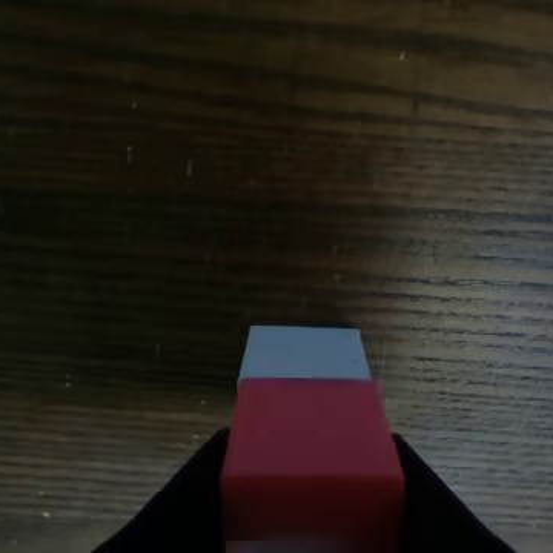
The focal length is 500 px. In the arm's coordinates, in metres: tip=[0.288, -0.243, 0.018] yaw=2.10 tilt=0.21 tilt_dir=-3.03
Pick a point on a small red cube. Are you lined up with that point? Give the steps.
Small red cube: pixel (314, 453)
Going straight down, the gripper lands at: (299, 391)
Error right in the picture ≈ 0.001 m
Error up in the picture ≈ 0.016 m, after correcting for the viewing angle (in raw pixels, the point is below the landing spot)
Picture right, in the arm's axes = (cos(yaw), sin(yaw)) = (cos(2.10), sin(2.10)) = (-0.505, 0.863)
Picture up, in the arm's axes = (-sin(yaw), cos(yaw)) = (-0.863, -0.505)
Move = error right · picture right + error up · picture up = 0.001 · (-0.505, 0.863) + 0.016 · (-0.863, -0.505) = (-0.014, -0.007) m
Goal = tip + move = (0.288, -0.243) + (-0.014, -0.007) = (0.274, -0.250) m
Length of the move = √((-0.014)² + (-0.007)²) = 0.016 m
Lined up (within 0.02 m)? 0.016 < 0.02, so yes
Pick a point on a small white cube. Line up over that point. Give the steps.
Small white cube: pixel (306, 352)
Going straight down, the gripper lands at: (299, 391)
Error right in the picture ≈ 0.001 m
Error up in the picture ≈ 0.018 m
Picture right, in the arm's axes = (cos(yaw), sin(yaw)) = (cos(2.10), sin(2.10)) = (-0.505, 0.863)
Picture up, in the arm's axes = (-sin(yaw), cos(yaw)) = (-0.863, -0.505)
Move = error right · picture right + error up · picture up = 0.001 · (-0.505, 0.863) + 0.018 · (-0.863, -0.505) = (-0.016, -0.008) m
Goal = tip + move = (0.288, -0.243) + (-0.016, -0.008) = (0.272, -0.251) m
Length of the move = √((-0.016)² + (-0.008)²) = 0.018 m
Lined up before the move (within 0.02 m)? 0.018 < 0.02, so yes
